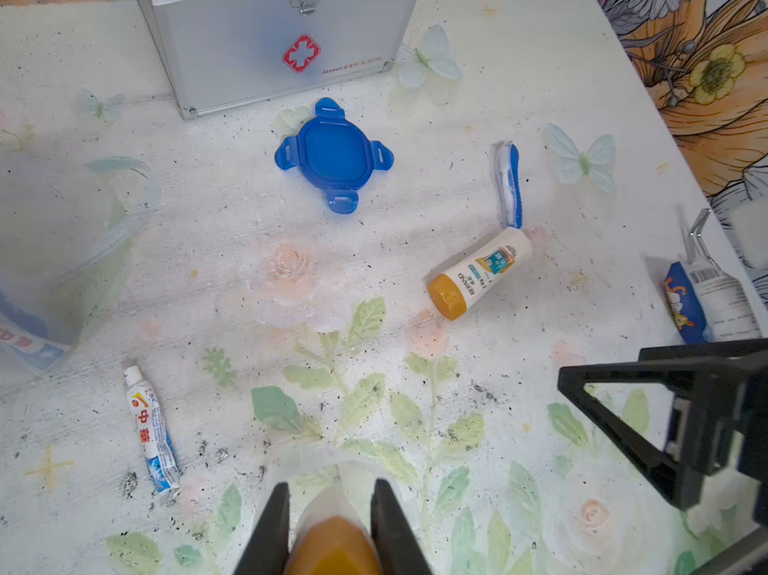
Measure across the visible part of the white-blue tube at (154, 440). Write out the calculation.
Actual size ≈ 9.7 cm
Edge pixels: (133, 365), (170, 493)
Apparent size = √((170 − 133)² + (493 − 365)²) = 133 px
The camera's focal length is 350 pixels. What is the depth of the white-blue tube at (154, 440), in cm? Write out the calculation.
Distance = focal length × actual size / apparent size = 350 × 9.7 / 133 = 25.5 cm
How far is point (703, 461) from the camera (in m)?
0.16
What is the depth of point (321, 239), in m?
0.36
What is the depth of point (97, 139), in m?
0.34
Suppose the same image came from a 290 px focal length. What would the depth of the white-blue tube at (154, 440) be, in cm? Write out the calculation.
Distance = focal length × actual size / apparent size = 290 × 9.7 / 133 = 21.2 cm
